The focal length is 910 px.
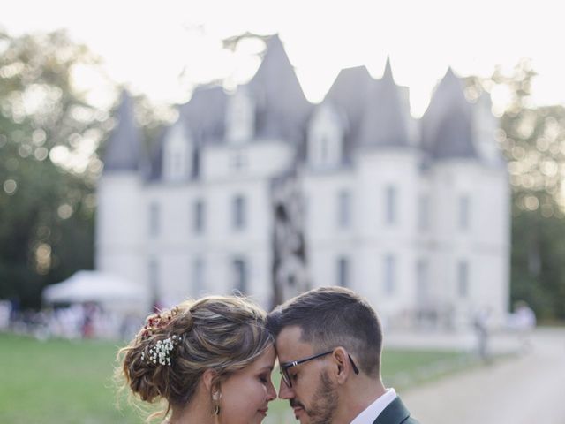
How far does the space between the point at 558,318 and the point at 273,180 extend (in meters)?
40.6

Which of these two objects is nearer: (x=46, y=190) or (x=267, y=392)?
(x=267, y=392)

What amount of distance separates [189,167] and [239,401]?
45543mm

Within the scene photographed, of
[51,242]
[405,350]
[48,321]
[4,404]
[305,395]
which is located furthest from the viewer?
[51,242]

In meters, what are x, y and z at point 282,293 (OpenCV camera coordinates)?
(0.01, 1.49, 16.61)

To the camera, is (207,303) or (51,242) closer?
(207,303)

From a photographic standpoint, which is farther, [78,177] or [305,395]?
[78,177]

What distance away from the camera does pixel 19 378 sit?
1820 cm

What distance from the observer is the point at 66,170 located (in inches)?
2016

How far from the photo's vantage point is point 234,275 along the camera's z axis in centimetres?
4606

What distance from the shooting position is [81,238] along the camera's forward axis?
51625mm

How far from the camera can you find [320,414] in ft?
10.7

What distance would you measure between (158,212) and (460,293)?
55.5ft

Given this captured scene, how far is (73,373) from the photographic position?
19.6 m

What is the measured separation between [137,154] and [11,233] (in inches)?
322

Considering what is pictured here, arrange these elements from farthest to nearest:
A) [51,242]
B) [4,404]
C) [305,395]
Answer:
[51,242]
[4,404]
[305,395]

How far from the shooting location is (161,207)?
49.2m

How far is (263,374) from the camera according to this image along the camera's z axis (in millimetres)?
3492

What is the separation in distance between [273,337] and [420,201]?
133 feet

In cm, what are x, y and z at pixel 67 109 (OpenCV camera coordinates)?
(-1196, -567, 5050)

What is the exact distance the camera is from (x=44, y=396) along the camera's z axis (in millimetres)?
15148

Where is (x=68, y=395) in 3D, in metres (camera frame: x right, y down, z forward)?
(-3.61, 3.09, 15.32)

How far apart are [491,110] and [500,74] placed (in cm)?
696
